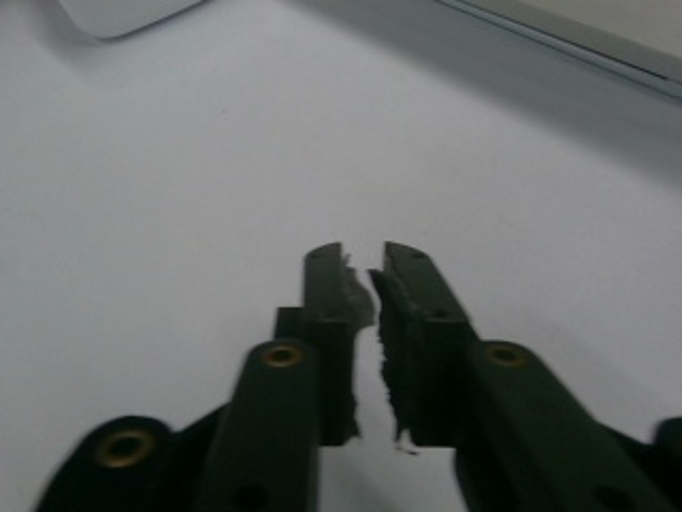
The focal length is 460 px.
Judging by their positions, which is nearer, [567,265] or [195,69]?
[567,265]

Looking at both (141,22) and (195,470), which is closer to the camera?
(195,470)

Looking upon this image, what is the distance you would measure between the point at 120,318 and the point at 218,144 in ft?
0.297

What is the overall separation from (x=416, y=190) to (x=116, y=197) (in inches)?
5.22

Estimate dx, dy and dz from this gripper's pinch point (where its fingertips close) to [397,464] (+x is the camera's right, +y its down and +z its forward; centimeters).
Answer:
(1.2, 5.5, 2.5)

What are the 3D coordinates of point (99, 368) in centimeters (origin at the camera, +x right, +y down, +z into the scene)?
(-8.7, 4.0, 16.4)

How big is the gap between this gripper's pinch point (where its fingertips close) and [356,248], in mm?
64

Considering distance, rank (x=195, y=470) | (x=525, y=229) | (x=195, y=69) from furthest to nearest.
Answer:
(x=195, y=69) → (x=525, y=229) → (x=195, y=470)

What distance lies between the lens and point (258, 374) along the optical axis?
0.067 metres

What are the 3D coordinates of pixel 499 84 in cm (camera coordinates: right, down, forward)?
(7.1, -7.7, 21.0)

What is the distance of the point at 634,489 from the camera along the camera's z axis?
0.048m

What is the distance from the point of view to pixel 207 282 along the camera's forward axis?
0.177 meters

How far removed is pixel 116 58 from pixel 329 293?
0.807 feet

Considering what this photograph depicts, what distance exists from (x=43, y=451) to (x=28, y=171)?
138mm

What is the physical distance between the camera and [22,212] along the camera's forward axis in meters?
0.206

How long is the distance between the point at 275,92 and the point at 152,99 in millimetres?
67

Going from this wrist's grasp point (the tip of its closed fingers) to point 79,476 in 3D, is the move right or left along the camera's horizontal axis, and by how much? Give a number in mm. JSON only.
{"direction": "left", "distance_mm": 34}

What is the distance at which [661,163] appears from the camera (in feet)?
0.585

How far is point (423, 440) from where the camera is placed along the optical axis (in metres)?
0.077

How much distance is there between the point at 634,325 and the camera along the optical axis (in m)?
0.149

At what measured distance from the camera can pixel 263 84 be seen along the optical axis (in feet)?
0.758

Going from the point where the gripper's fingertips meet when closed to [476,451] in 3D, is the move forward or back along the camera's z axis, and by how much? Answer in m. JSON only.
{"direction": "back", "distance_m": 0.044}

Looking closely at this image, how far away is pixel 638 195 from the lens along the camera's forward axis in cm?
17.3

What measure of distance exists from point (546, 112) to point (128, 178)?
18.6 centimetres

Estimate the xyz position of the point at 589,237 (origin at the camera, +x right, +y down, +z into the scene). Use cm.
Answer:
(8.8, -0.6, 16.7)

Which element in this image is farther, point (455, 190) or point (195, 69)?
point (195, 69)

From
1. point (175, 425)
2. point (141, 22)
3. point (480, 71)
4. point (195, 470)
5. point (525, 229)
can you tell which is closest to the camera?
point (195, 470)
